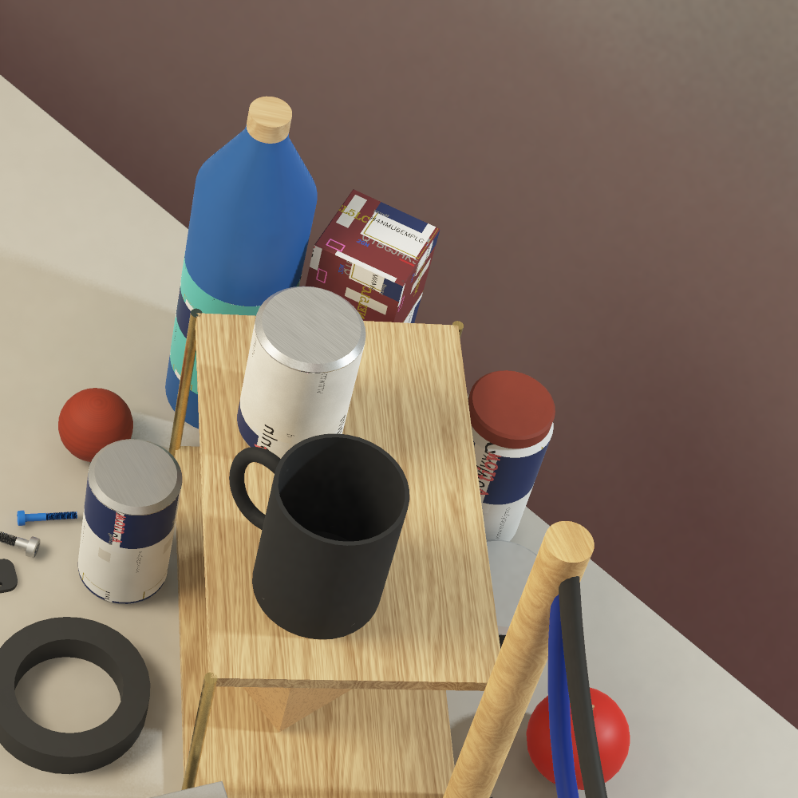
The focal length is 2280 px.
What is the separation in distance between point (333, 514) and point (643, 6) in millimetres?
574

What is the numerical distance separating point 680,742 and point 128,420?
1.567 ft

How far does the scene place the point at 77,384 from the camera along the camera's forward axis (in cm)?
178.9

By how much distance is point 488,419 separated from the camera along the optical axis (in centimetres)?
164.8

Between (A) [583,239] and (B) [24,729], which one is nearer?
(B) [24,729]

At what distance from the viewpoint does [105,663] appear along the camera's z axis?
1625 millimetres

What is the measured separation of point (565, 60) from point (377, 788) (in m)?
0.68

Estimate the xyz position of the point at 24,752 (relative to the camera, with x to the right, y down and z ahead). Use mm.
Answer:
(-258, 243, 1565)

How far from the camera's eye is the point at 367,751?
1.62 meters

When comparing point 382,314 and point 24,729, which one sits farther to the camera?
point 382,314

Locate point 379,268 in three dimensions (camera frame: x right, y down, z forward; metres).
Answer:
(-0.014, -0.094, 1.644)

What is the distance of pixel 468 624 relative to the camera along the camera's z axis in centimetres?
150.7

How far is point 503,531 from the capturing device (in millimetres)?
1735

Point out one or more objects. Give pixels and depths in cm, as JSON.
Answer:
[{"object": "ball", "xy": [93, 422], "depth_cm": 170.3}]

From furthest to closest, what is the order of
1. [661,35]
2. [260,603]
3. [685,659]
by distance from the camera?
[661,35], [685,659], [260,603]

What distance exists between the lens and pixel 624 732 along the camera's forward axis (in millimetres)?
1609

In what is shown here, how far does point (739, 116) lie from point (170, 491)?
582 millimetres

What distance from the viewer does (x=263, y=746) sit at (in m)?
1.60
